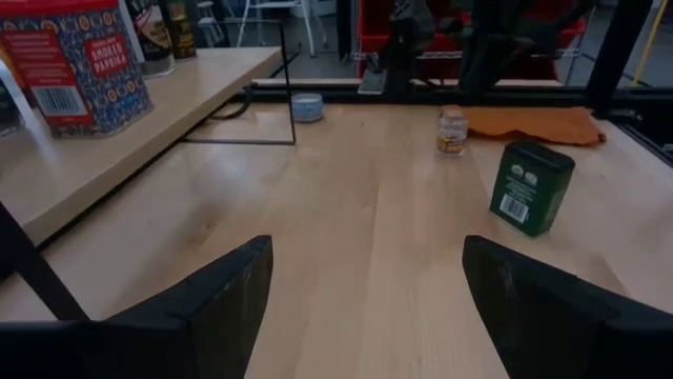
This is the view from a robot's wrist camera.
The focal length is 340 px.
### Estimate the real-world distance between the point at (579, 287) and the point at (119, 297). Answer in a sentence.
The segment joining the point at (579, 287) and the point at (119, 297) has a length of 14.0 inches.

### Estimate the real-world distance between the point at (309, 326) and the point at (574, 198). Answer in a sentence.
The segment joining the point at (309, 326) and the point at (574, 198) has a length of 13.5 inches.

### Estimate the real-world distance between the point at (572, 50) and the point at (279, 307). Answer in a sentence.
The segment joining the point at (572, 50) and the point at (279, 307) has a length of 82.8 inches.

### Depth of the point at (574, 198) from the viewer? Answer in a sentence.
The camera depth at the point at (574, 198) is 15.7 inches.

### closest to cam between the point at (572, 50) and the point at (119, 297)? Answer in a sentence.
Between the point at (572, 50) and the point at (119, 297), the one closer to the camera is the point at (119, 297).

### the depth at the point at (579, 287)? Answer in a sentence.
The camera is separated from the point at (579, 287) by 2.7 inches.

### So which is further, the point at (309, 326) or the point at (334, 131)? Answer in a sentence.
In this photo, of the point at (309, 326) and the point at (334, 131), the more distant one is the point at (334, 131).

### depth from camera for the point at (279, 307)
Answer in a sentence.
The photo places the point at (279, 307) at a depth of 11.5 inches.

